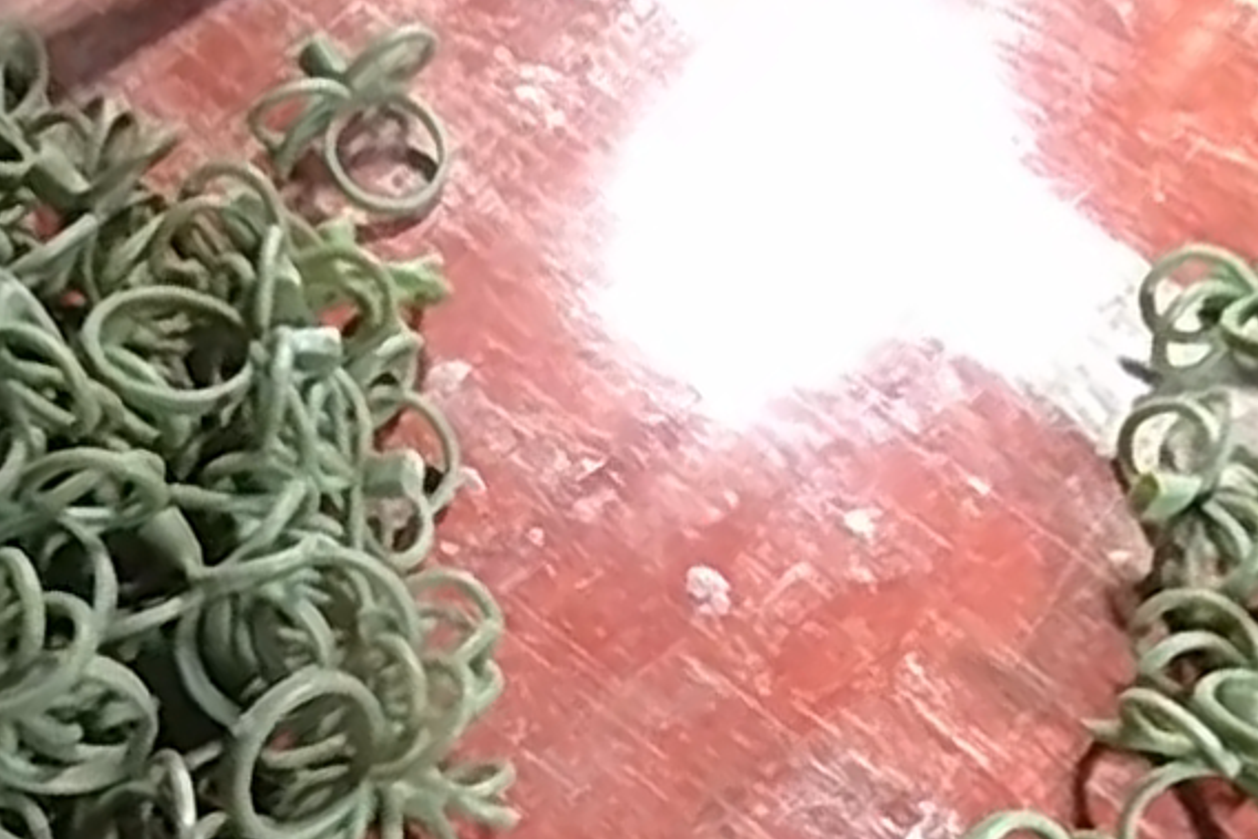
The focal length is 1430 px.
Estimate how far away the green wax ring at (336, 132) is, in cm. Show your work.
Endpoints: (248, 127), (444, 127)
Actual span ≈ 3.3 cm
Apparent span = 444 - 248 = 196 px
Depth = focal length · actual span / apparent span = 1430 · 3.3 / 196 = 24.1 cm
